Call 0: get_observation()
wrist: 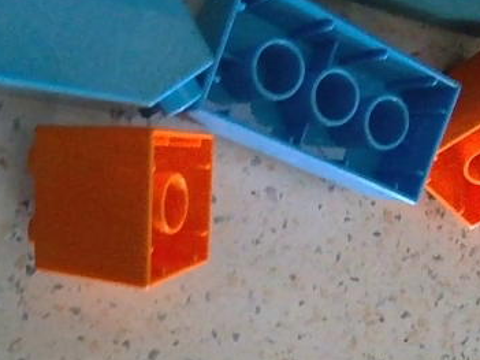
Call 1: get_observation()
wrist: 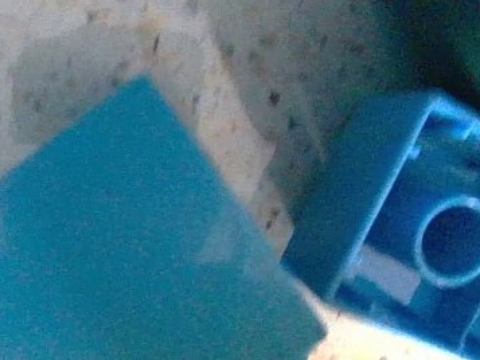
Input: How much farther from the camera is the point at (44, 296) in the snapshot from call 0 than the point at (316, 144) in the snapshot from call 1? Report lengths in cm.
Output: 3.0 cm
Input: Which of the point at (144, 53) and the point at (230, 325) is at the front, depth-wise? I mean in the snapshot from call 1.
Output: the point at (230, 325)
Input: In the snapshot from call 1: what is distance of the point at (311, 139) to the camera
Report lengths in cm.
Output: 9.3 cm
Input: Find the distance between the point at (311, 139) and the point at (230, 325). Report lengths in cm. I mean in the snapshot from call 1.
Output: 4.3 cm
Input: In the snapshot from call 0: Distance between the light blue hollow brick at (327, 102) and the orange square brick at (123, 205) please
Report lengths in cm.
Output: 5.8 cm
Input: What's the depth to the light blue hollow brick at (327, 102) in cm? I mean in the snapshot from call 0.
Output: 13.4 cm
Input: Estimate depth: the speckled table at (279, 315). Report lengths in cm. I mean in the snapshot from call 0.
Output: 15.3 cm
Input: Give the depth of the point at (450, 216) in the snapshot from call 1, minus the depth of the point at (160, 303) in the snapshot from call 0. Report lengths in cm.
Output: -5.0 cm
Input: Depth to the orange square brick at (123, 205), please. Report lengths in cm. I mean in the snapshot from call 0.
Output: 10.4 cm
